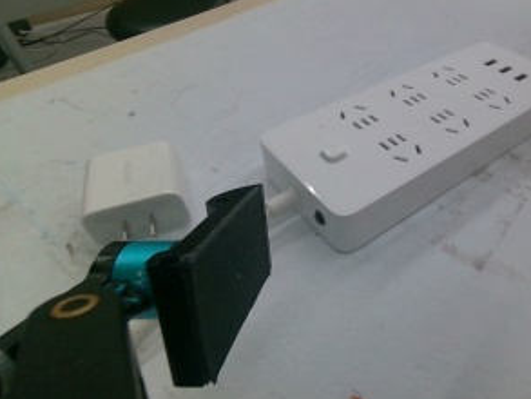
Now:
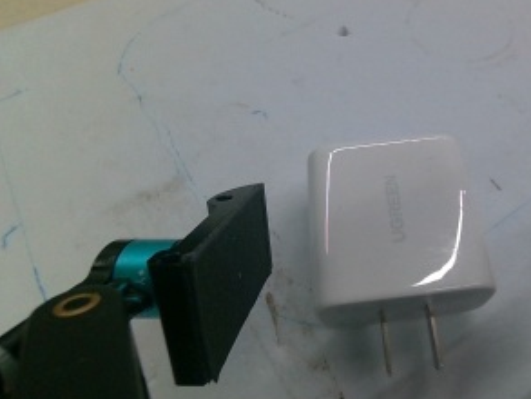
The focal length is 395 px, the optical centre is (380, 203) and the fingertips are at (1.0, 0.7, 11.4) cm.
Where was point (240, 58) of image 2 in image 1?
[57, 137]
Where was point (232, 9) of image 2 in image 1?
[54, 113]
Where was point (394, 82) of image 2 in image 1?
[161, 135]
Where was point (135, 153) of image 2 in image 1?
out of view
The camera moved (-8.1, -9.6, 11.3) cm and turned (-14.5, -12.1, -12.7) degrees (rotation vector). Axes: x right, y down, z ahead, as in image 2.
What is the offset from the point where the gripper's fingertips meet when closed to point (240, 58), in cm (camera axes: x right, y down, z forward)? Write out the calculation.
Same point in image 1: (57, 137)
Lens distortion: small
Without the rotation = (57, 137) rotated by (14.5, 12.1, 12.7) degrees = (186, -16)
Shift in y = -16 - 58 = -74 px
Pixels from centre = -16 - 203 = -219 px
Depth = (focal length * move down - pixels from centre * move ahead) / shift = (395 * (-9.6) - (-219) * 11.3) / (-74) = (-3792 - (-2474.7)) / (-74) = -1317.3 / (-74) = 17.8 cm
Right of the camera = (x - centre x) * depth / focal length = (240 - 380) * 17.8 / 395 = -6.3 cm
Down from the camera = (y - centre y) * depth / focal length = (58 - 203) * 17.8 / 395 = -6.5 cm
Offset = (right, down, depth) - fingertips = (-6.3, -6.5, 17.8) - (1.0, 0.7, 11.4) = (-7.3, -7.2, 6.4) cm
Between the fingers? no
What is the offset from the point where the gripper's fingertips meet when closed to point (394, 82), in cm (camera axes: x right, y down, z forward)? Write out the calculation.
Same point in image 1: (161, 135)
Lens distortion: small
Without the rotation = (161, 135) rotated by (14.5, 12.1, 12.7) degrees = (276, -3)
Shift in x = 276 - 394 = -118 px
Pixels from centre = 276 - 380 = -104 px
Depth = (focal length * move right - pixels from centre * move ahead) / shift = (395 * (-8.1) - (-104) * 11.3) / (-118) = (-3199.5 - (-1175.2)) / (-118) = -2024.3 / (-118) = 17.2 cm
Right of the camera = (x - centre x) * depth / focal length = (394 - 380) * 17.2 / 395 = 0.6 cm
Down from the camera = (y - centre y) * depth / focal length = (82 - 203) * 17.2 / 395 = -5.3 cm
Offset = (right, down, depth) - fingertips = (0.6, -5.3, 17.2) - (1.0, 0.7, 11.4) = (-0.4, -6.0, 5.8) cm
Between the fingers? no
